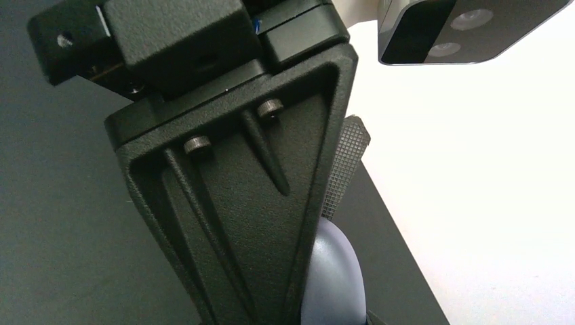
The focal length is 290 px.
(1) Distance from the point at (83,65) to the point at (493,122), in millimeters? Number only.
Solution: 663
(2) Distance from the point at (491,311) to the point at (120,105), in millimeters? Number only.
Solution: 763
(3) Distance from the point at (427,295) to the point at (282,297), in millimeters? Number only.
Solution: 671
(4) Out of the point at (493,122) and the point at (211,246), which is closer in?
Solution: point at (211,246)
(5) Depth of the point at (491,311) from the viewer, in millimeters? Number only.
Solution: 577
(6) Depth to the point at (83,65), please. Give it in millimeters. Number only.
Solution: 63
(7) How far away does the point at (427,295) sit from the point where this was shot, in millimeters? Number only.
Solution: 622
